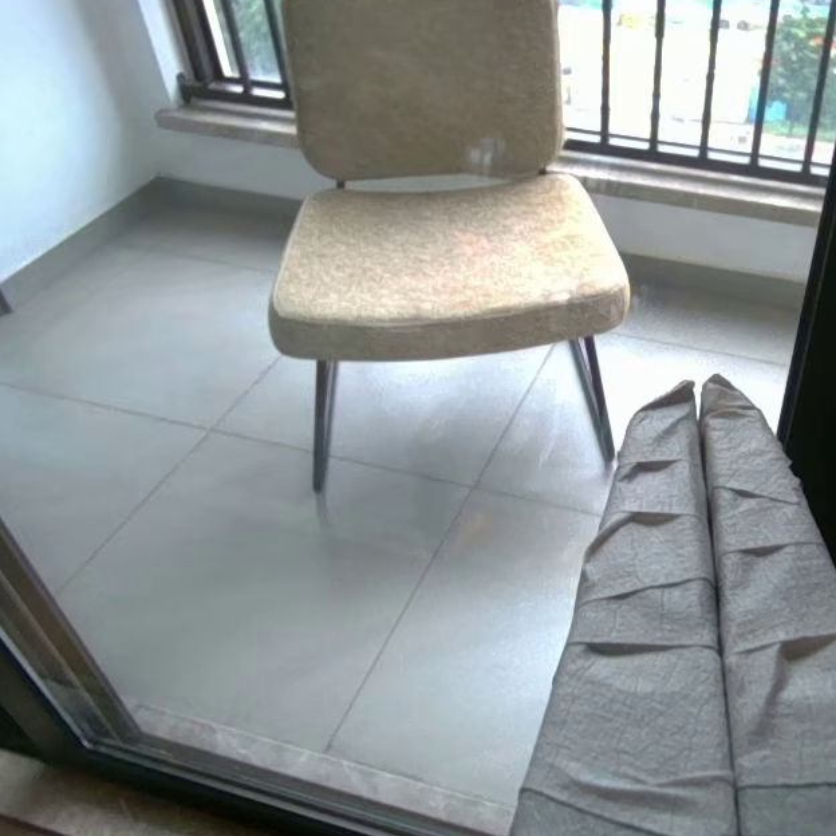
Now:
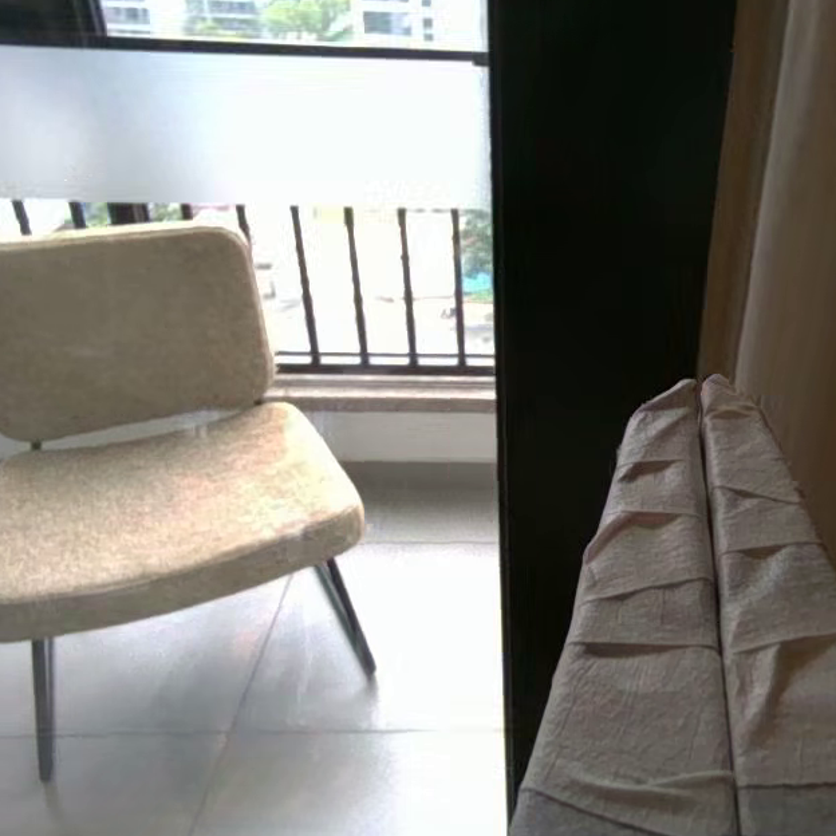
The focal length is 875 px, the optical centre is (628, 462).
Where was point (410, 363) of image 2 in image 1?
[699, 156]
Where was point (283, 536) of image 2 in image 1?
[549, 303]
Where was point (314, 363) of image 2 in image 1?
[602, 143]
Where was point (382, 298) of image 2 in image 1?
[680, 80]
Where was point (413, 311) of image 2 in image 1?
[711, 97]
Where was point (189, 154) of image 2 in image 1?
out of view
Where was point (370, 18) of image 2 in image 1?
out of view
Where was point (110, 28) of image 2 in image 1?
out of view
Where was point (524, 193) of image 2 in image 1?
out of view
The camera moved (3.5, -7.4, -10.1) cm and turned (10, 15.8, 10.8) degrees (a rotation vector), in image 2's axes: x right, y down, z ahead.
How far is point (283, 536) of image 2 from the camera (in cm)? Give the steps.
Same point in image 1: (549, 303)
Lens distortion: small
With the camera's turn undone = (549, 303) rotated by (-10, -15.8, -10.8) degrees = (281, 494)
Disparity in y = 494 - 536 = -42 px
Pixels from centre = 494 - 462 = 32 px
Depth = (focal length * move down - pixels from centre * move ahead) / disparity = (875 * (-7.4) - 32 * (-10.1)) / (-42) = (-6475 - (-323.2)) / (-42) = -6151.8 / (-42) = 146.5 cm
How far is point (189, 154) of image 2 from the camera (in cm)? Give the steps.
Same point in image 1: out of view, so can't triangulate
Depth: about 192.9 cm
